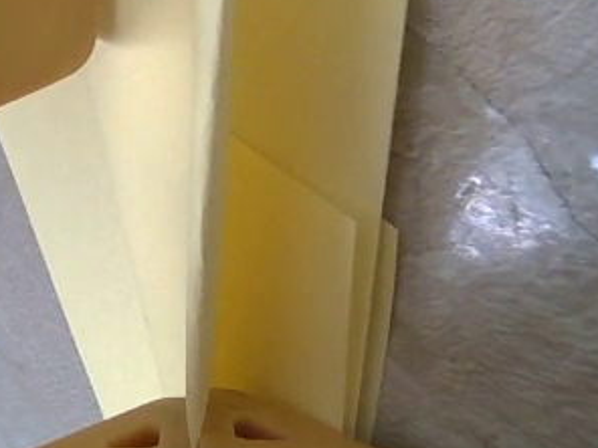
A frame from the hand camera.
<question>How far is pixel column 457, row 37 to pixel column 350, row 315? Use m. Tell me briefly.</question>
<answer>The estimated distance from pixel column 350, row 315 to pixel column 457, row 37 is 0.028 m.</answer>
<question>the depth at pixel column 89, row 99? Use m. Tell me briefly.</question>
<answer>In this image, the depth of pixel column 89, row 99 is roughly 0.104 m.</answer>
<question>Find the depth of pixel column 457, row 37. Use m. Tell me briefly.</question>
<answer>Pixel column 457, row 37 is at a depth of 0.066 m.</answer>
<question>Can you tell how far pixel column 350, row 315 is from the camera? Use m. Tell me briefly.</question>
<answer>The depth of pixel column 350, row 315 is 0.078 m.</answer>
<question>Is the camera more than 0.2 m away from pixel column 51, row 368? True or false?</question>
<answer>False.</answer>
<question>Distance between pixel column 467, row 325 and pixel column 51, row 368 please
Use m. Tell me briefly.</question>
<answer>The distance from pixel column 467, row 325 to pixel column 51, row 368 is 0.089 m.</answer>
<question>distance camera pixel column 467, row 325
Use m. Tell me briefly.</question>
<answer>From where the picture was taken, pixel column 467, row 325 is about 0.072 m away.</answer>
